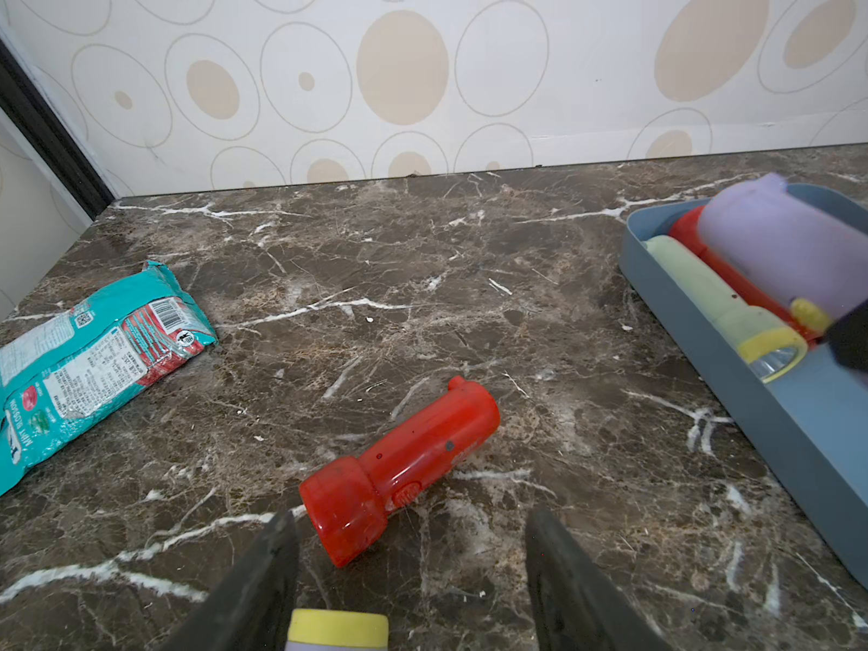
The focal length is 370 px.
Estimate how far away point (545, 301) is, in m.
0.312
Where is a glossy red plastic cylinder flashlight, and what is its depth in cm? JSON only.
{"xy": [358, 489], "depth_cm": 18.6}
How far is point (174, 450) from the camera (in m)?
0.253
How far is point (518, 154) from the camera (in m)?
0.482
